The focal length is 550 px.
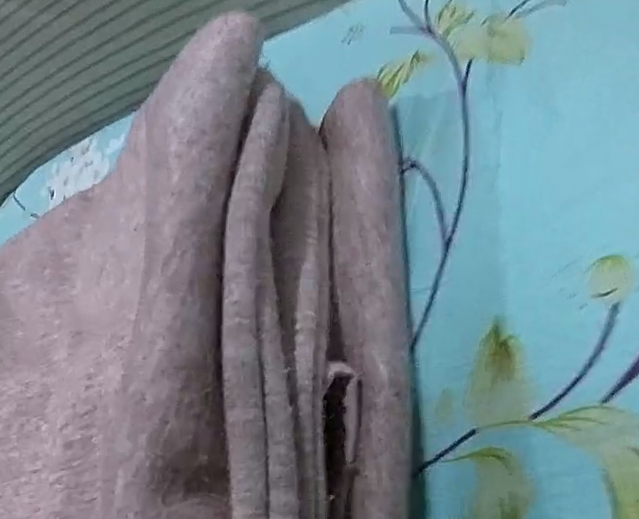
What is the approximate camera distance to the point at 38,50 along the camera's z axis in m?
0.29

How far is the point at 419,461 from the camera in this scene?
10.4cm

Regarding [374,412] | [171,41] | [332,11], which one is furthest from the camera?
[171,41]

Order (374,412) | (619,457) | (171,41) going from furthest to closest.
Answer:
(171,41), (374,412), (619,457)

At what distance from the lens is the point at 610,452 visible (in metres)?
0.08

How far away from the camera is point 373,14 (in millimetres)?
215

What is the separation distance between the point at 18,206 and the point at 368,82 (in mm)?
294

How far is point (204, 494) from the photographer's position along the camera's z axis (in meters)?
0.09

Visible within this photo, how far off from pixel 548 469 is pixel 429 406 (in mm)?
29

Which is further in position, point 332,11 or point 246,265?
point 332,11

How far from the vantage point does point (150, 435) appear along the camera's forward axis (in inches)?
3.36

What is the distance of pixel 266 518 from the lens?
8.1cm

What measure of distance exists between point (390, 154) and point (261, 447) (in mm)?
91

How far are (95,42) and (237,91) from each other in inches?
8.12

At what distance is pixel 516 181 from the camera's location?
0.409 ft

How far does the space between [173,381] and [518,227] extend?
0.263ft

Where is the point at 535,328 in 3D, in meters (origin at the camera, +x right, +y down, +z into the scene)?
(0.043, 0.012, 0.102)

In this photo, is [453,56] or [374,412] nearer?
[374,412]

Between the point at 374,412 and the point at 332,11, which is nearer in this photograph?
the point at 374,412

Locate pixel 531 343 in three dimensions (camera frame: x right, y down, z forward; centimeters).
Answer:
(4.2, 1.5, 10.1)

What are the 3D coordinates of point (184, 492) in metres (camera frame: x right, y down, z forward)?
(-0.023, 0.039, 0.083)

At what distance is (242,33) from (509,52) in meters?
0.08

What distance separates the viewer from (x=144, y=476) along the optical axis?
0.08 metres
